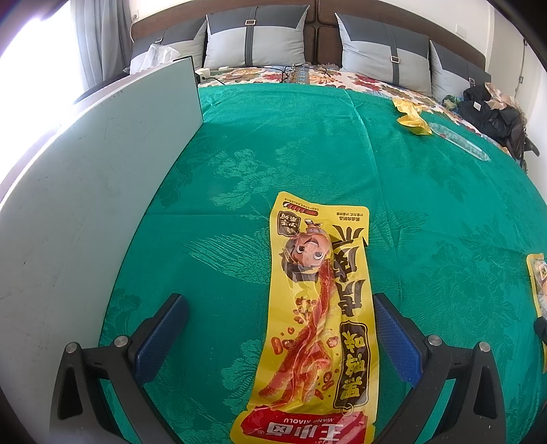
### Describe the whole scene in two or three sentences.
A black gripper with blue pads is positioned over a shiny green cloth, with a yellow printed packet between its fingers. A large pale grey container stands on the left, and a few other wrappers lie on the right side of the cloth. Behind the cloth are a floral fabric and a row of cushions against a brown padded back.

### Range to the spot at column 275, row 351? [inches] No need to be exact.
4 inches

### what depth is the green bedspread near column 308, row 143 at
[inches] No need to be exact.
8 inches

### Where along the depth axis is the spot at column 161, row 113, counting from the camera? [inches] No need to be exact.
6 inches

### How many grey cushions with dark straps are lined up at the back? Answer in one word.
Four

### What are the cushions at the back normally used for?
Resting or leaning on

### Tell me which of the spot at column 355, row 196 and the yellow snack packet near column 318, row 314 is more distant from the lens.
the spot at column 355, row 196

